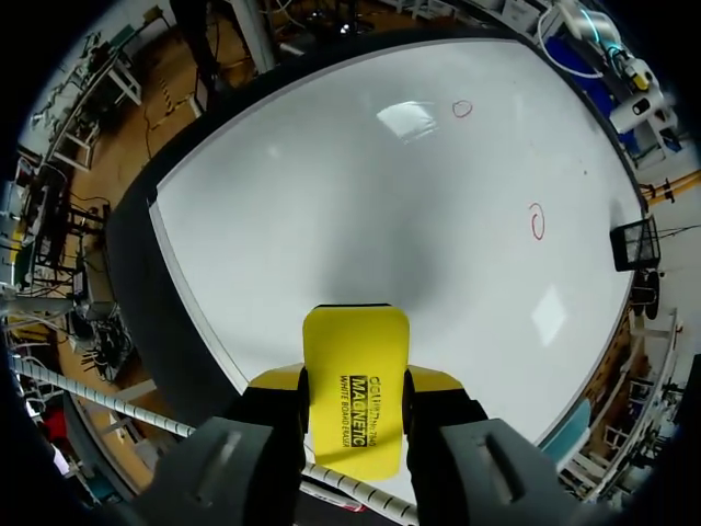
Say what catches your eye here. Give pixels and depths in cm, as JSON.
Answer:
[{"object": "yellow eraser", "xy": [354, 395], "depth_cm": 8.9}]

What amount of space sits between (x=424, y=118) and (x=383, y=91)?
0.060 metres

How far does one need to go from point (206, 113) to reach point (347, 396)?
357mm

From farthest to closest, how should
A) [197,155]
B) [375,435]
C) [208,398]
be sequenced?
[197,155] > [208,398] > [375,435]

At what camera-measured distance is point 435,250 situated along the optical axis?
0.195 meters

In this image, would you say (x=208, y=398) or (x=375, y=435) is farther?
(x=208, y=398)

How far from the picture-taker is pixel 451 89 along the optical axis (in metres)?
0.215

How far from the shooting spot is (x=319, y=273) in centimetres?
19.2

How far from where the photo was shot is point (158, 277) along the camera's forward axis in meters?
0.189

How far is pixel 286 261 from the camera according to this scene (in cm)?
19.2

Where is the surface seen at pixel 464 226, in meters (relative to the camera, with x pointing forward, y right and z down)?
(0.198, 0.102, -0.039)

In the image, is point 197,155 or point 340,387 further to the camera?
point 197,155

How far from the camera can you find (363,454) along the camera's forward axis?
8.9 centimetres

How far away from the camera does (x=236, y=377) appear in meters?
0.182

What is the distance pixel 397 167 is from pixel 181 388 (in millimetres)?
332

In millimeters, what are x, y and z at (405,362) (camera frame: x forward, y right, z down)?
(94, 22, 41)

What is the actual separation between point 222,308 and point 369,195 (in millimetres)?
171

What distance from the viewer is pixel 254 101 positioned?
0.691 ft
